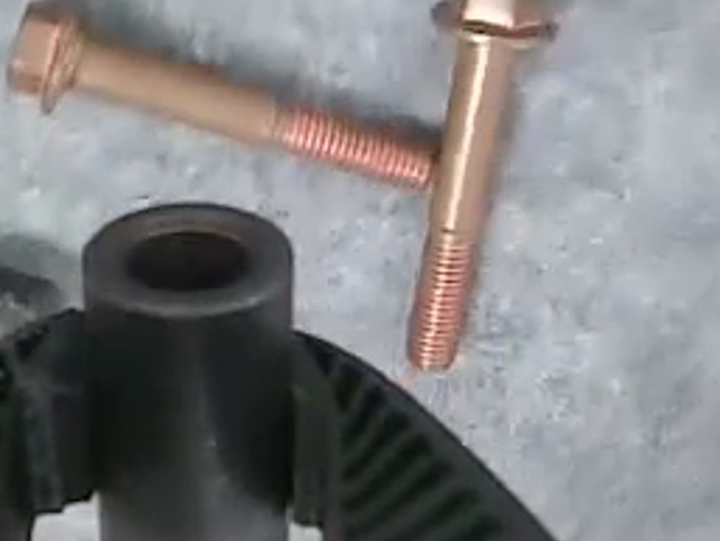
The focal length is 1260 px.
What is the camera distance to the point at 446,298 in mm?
232

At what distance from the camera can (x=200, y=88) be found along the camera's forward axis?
0.21m

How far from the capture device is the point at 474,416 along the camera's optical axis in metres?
0.25

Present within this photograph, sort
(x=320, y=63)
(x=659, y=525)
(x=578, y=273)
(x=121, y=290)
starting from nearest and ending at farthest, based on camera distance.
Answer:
(x=121, y=290) → (x=320, y=63) → (x=578, y=273) → (x=659, y=525)

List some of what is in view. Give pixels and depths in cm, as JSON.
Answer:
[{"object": "black sleeve", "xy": [186, 494], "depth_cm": 12.1}]

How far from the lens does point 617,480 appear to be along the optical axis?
0.26 meters

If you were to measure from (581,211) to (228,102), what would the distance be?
0.07 meters

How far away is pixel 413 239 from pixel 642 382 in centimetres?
5.4

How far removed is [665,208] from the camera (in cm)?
23.6

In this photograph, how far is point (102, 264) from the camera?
118 millimetres

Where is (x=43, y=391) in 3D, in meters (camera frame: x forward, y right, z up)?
(0.116, -0.029, -0.011)

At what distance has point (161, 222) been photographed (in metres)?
0.13

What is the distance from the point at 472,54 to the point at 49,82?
70mm

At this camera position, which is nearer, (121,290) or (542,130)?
(121,290)

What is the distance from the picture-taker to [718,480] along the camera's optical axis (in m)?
0.26

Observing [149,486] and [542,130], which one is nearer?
[149,486]

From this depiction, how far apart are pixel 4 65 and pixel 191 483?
4.68 inches

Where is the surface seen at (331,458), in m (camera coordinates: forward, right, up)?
(0.114, -0.003, -0.017)
